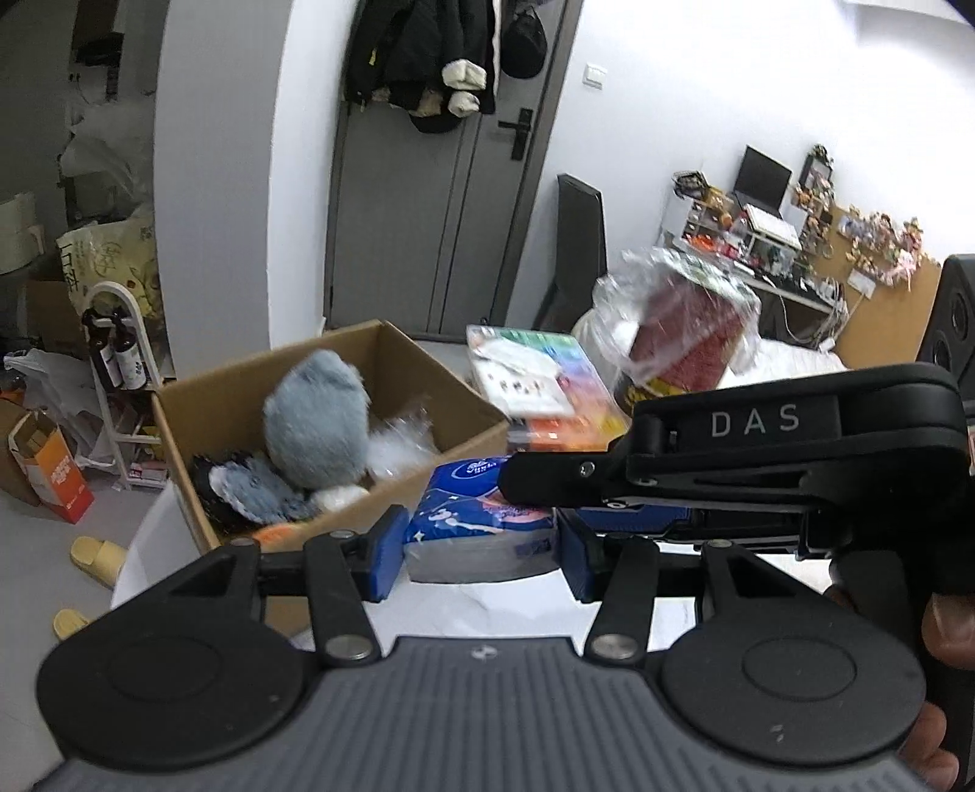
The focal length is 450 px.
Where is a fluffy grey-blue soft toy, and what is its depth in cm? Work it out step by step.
Pixel: (316, 413)
Edges: (316, 351), (316, 489)
Size in the image = 489 − 351 = 138 px
True size ≈ 9.7 cm
Distance from the camera = focal length × true size ÷ size in the image = 450 × 9.7 ÷ 138 = 31.6 cm
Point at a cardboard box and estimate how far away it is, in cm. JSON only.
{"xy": [211, 413], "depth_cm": 29.1}
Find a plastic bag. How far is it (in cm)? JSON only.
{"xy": [671, 320], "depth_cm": 35.2}
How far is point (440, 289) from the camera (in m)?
1.871
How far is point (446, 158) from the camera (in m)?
1.526
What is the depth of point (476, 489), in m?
0.151
